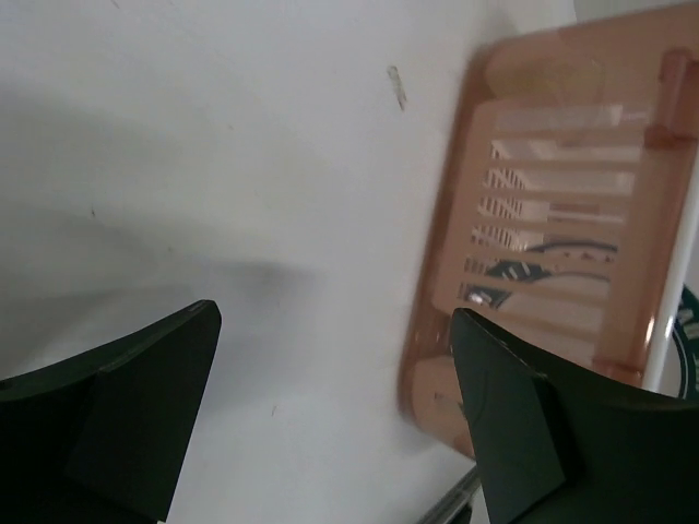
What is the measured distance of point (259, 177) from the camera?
0.612ft

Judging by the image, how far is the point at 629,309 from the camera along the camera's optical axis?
245mm

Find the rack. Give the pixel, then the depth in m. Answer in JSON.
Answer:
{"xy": [635, 251], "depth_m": 0.249}

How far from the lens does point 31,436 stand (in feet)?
0.213

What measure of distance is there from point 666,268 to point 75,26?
28.8 cm

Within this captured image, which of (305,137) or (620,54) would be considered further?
(620,54)

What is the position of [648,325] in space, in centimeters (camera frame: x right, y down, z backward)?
(16.7, 3.4, -23.7)

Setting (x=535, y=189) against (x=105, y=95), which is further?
(x=535, y=189)

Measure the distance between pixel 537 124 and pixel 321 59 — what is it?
0.577 ft

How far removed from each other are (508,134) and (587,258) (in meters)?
0.108

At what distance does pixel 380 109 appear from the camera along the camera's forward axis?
254mm

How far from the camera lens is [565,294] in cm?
27.5

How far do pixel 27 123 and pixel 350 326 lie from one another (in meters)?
0.195

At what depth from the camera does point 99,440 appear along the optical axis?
0.270ft

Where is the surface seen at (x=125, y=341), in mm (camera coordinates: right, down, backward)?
(-56, 19, -105)

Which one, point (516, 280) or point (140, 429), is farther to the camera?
point (516, 280)

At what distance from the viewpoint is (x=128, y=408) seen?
9.3 centimetres

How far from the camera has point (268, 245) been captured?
198mm
